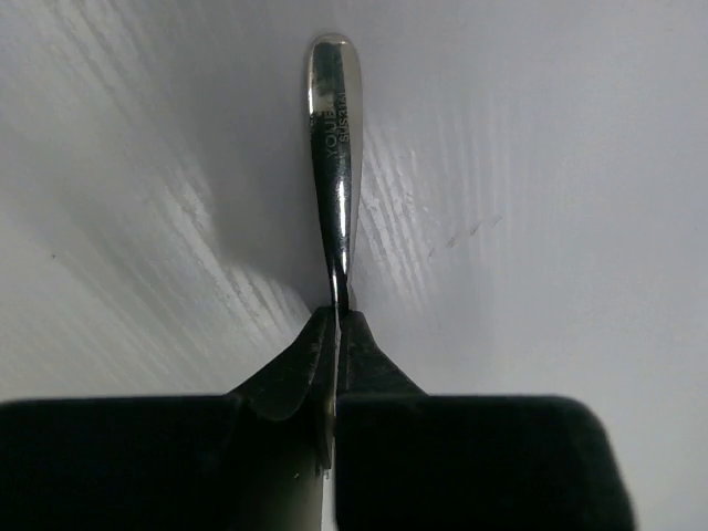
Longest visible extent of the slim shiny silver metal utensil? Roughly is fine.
8 cm
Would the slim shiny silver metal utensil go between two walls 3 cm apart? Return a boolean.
true
